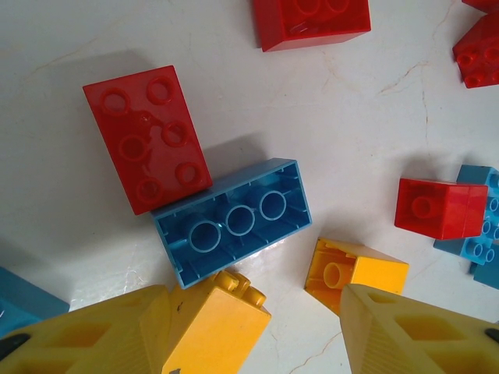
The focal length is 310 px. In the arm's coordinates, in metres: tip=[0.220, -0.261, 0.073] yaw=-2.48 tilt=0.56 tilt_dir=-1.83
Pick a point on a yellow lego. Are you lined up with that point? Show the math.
Yellow lego: pixel (340, 264)
Spot straight below the gripper: (217, 264)
Gap right in the image ≈ 0.068 m
Gap up in the image ≈ -0.014 m
Image right, in the arm's axes = (cos(yaw), sin(yaw)) = (cos(-2.48), sin(-2.48)) = (-0.789, -0.614)
Image up, in the arm's axes = (-sin(yaw), cos(yaw)) = (0.614, -0.789)
Move = gap right × image right + gap up × image up = 0.068 × (-0.789, -0.614) + (-0.014) × (0.614, -0.789) = (-0.062, -0.031) m
New position = tip + move = (0.220, -0.261) + (-0.062, -0.031) = (0.158, -0.292) m
Distance to move = √((-0.062)² + (-0.031)²) = 0.069 m
Lined up (within 0.02 m)? 0.069 ≥ 0.02, so no
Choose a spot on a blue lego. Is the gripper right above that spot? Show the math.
Blue lego: pixel (252, 208)
Spot straight below the gripper: (217, 264)
Gap right in the image ≈ 0.017 m
Gap up in the image ≈ 0.021 m
Image right, in the arm's axes = (cos(yaw), sin(yaw)) = (cos(-2.48), sin(-2.48)) = (-0.789, -0.614)
Image up, in the arm's axes = (-sin(yaw), cos(yaw)) = (0.614, -0.789)
Move = gap right × image right + gap up × image up = 0.017 × (-0.789, -0.614) + 0.021 × (0.614, -0.789) = (-0.001, -0.027) m
New position = tip + move = (0.220, -0.261) + (-0.001, -0.027) = (0.219, -0.288) m
Distance to move = √((-0.001)² + (-0.027)²) = 0.027 m
Lined up (within 0.02 m)? 0.027 ≥ 0.02, so no
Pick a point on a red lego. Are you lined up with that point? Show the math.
Red lego: pixel (141, 112)
Spot straight below the gripper: (217, 264)
Gap right in the image ≈ -0.026 m
Gap up in the image ≈ 0.059 m
Image right, in the arm's axes = (cos(yaw), sin(yaw)) = (cos(-2.48), sin(-2.48)) = (-0.789, -0.614)
Image up, in the arm's axes = (-sin(yaw), cos(yaw)) = (0.614, -0.789)
Move = gap right × image right + gap up × image up = -0.026 × (-0.789, -0.614) + 0.059 × (0.614, -0.789) = (0.057, -0.031) m
New position = tip + move = (0.220, -0.261) + (0.057, -0.031) = (0.277, -0.292) m
Distance to move = √(0.057² + (-0.031)²) = 0.065 m
Lined up (within 0.02 m)? 0.065 ≥ 0.02, so no
